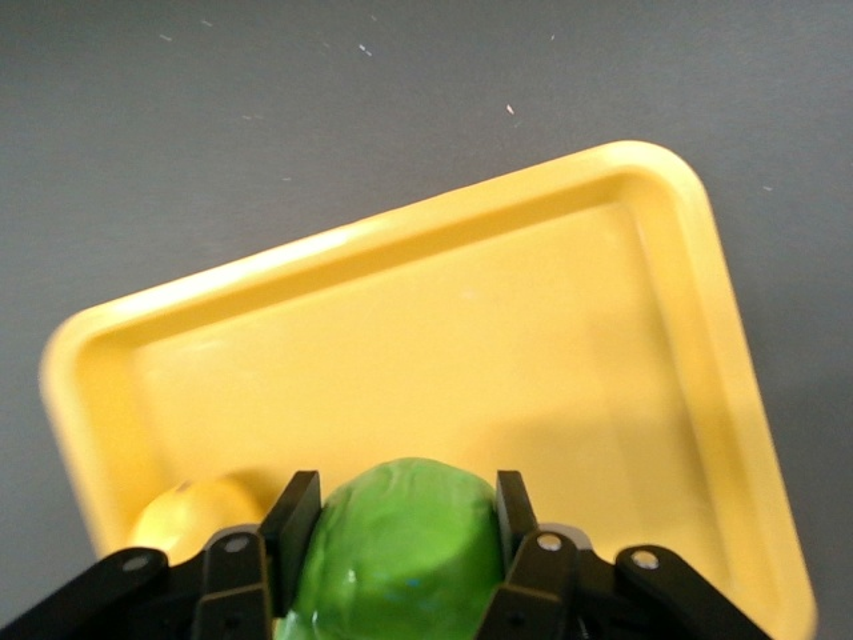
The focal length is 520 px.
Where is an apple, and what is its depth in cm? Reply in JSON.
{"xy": [399, 555], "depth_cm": 12.1}
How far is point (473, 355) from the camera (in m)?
0.266
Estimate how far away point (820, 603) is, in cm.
26.7
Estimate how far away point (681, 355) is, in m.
0.257
